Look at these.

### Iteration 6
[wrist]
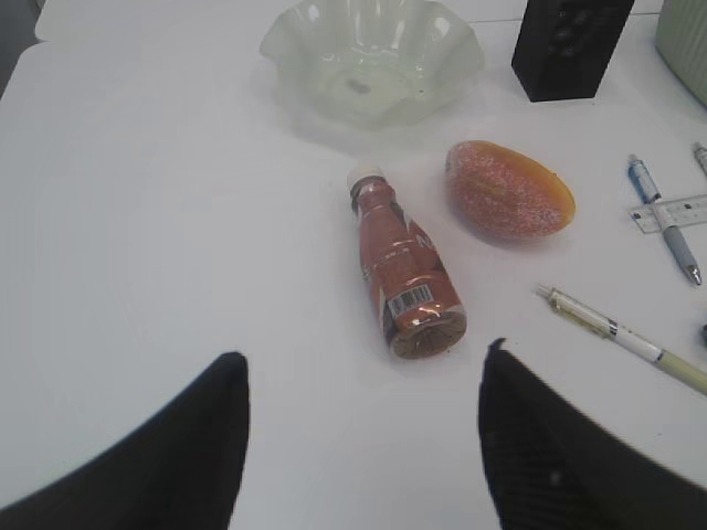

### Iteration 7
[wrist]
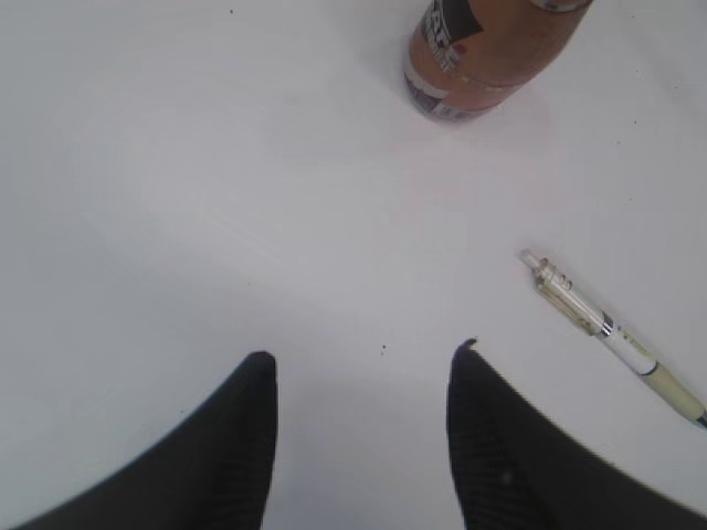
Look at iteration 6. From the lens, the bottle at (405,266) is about 14.5 inches away.
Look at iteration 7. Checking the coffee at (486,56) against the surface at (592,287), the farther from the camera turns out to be the surface at (592,287).

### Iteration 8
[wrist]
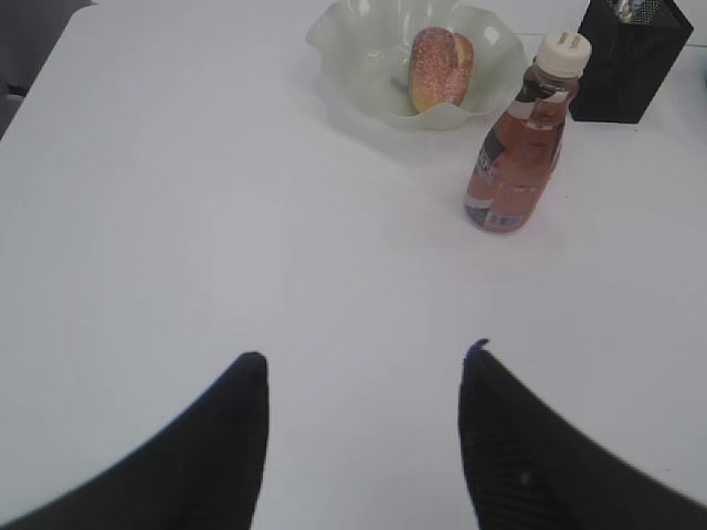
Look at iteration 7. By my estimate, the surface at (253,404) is 3.7 inches from the camera.
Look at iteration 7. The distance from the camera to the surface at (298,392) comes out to 10.7 inches.
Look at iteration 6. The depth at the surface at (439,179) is 19.6 inches.
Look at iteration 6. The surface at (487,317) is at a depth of 16.1 inches.
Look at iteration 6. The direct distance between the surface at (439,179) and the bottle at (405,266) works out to 6.2 inches.
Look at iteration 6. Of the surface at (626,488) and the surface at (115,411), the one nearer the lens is the surface at (626,488).
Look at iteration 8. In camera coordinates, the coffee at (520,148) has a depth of 15.5 inches.
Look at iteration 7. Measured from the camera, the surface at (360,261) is 11.1 inches away.
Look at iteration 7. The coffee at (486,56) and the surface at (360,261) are 4.5 inches apart.
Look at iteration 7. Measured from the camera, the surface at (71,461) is 9.9 inches away.
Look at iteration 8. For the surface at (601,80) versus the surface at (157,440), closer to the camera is the surface at (157,440).
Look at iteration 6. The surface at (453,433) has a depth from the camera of 13.9 inches.
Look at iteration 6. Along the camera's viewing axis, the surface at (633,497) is 2.7 inches out.
